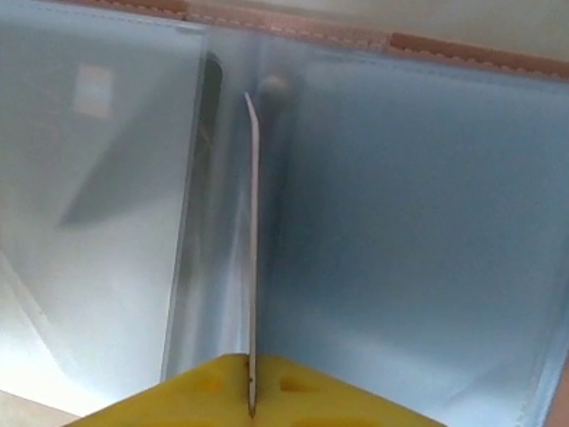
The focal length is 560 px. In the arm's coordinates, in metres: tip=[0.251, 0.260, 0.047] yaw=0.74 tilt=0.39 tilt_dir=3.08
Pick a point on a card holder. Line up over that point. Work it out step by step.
Card holder: at (469, 203)
Where the gripper would land: (288, 306)
Gap right in the image ≈ 0.038 m
Gap up in the image ≈ 0.025 m
Image right, in the arm's axes = (cos(yaw), sin(yaw)) = (cos(0.74), sin(0.74)) = (0.738, 0.674)
Image up, in the arm's axes = (-sin(yaw), cos(yaw)) = (-0.674, 0.738)
Move = gap right × image right + gap up × image up = 0.038 × (0.738, 0.674) + 0.025 × (-0.674, 0.738) = (0.011, 0.044) m
Goal = tip + move = (0.251, 0.260) + (0.011, 0.044) = (0.262, 0.304) m
Length of the move = √(0.011² + 0.044²) = 0.045 m
Lined up to begin with (within 0.02 m)? 0.045 ≥ 0.02, so no
